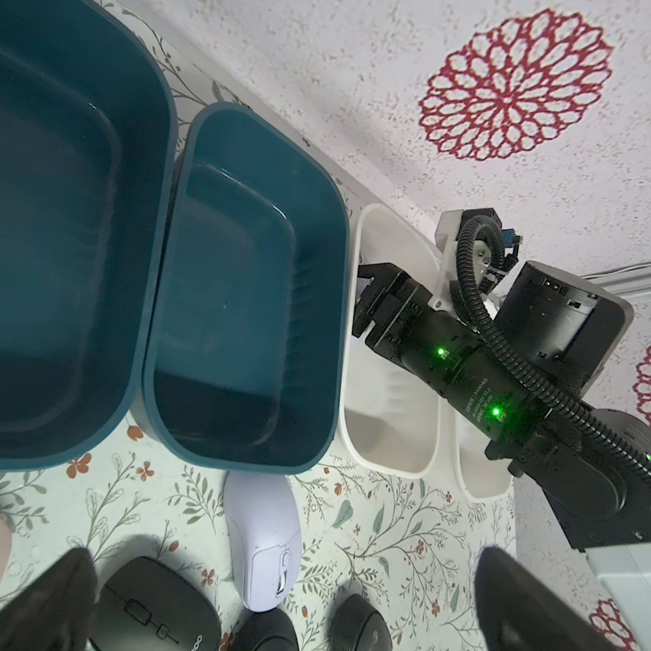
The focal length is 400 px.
Starting at the camera, which would the arm touch after the shorter straight move, the black mouse at column 361, row 636 or the black mice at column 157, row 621?
A) the black mouse B) the black mice
Answer: B) the black mice
If a laser pointer's dot moved from the black mouse at column 361, row 636 to the black mice on a screen displaying this picture, would it travel right or left?
A) left B) right
Answer: A) left
In this photo, which edge of the black mouse at column 361, row 636 faces toward the black mice: right or left?
A) right B) left
Answer: B) left
Would `dist(the black mouse at column 361, row 636) > dist(the black mice)` evaluate to true, with dist measured from the camera?
A) no B) yes
Answer: B) yes
If someone viewed this photo upside down, would the black mouse at column 361, row 636 look lower than the white mouse at column 261, row 512 to them?
A) yes B) no
Answer: B) no
